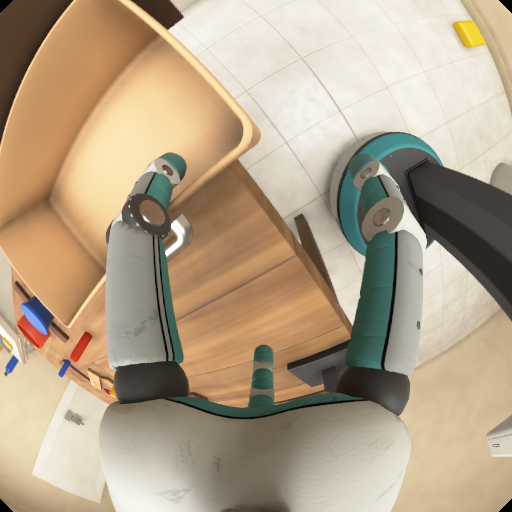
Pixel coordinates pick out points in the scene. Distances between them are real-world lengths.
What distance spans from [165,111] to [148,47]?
0.225 ft

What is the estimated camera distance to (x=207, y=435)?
0.095 ft

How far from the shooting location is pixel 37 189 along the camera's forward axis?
0.135 m

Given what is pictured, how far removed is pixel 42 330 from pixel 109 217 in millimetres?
426

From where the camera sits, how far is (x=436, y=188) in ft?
1.573

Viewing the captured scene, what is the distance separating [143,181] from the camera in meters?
0.070

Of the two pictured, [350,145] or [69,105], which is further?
[350,145]

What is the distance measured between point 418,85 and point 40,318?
164.7cm

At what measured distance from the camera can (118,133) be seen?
0.142 m

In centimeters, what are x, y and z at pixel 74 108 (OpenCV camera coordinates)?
(-15.3, -12.4, 10.0)

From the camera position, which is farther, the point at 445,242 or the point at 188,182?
the point at 445,242

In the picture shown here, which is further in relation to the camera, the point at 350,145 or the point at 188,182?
the point at 350,145

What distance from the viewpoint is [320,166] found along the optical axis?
0.889 meters

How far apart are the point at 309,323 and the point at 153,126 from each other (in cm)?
28.7

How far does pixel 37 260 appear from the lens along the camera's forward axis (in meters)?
0.140

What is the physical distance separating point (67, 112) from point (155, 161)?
13.9cm

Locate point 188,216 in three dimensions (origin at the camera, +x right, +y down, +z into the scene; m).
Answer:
(-0.067, -0.039, 0.201)

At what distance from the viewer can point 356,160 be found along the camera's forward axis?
92 millimetres

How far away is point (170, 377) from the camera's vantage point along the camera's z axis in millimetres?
39

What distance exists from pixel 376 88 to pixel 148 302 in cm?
115.0

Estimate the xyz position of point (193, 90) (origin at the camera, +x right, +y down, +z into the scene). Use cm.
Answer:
(-4.9, -12.9, 12.6)

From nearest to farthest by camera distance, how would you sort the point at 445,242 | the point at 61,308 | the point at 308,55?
the point at 61,308 → the point at 445,242 → the point at 308,55

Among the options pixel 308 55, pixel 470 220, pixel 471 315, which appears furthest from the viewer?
pixel 471 315
